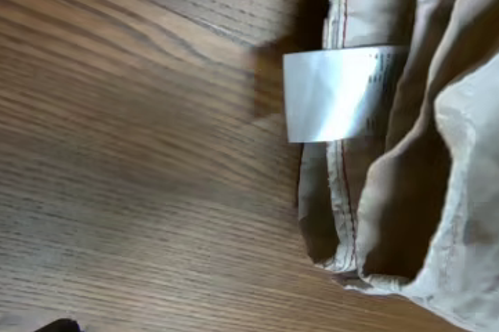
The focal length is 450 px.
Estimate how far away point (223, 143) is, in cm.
22.5
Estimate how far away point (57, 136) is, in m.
0.20
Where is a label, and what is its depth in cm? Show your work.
Position in the image: (321, 116)
Opposite edges: (284, 98), (395, 90)
Apparent size = √((395 - 284)² + (98 - 90)²) = 111 px
Real size ≈ 4.9 cm
Depth = focal length · real size / apparent size = 450 · 4.9 / 111 = 19.9 cm
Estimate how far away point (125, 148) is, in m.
0.21
